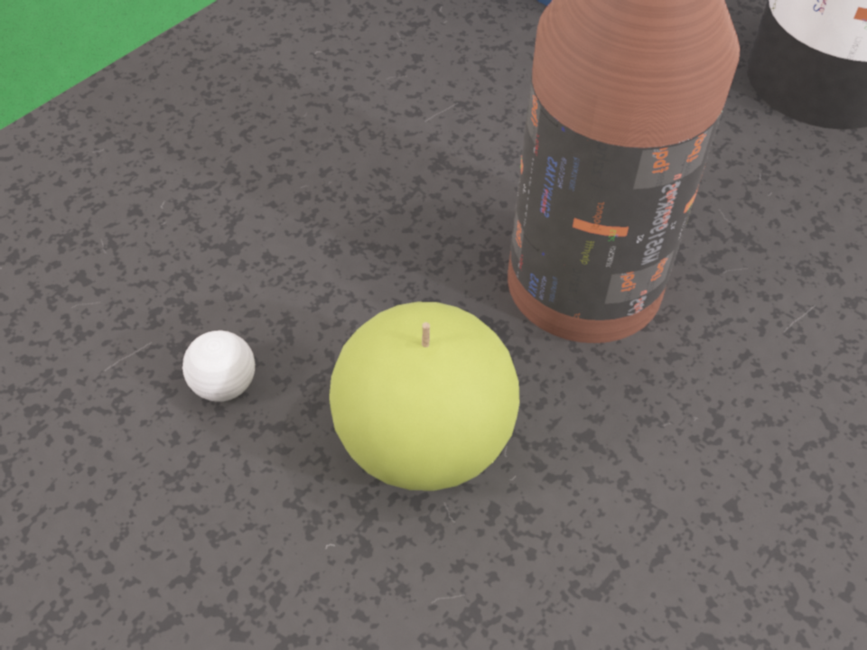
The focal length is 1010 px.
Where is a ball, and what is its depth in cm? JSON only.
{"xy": [219, 366], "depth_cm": 36.2}
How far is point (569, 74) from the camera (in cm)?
31.0
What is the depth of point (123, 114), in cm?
47.8
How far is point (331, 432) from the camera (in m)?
0.374
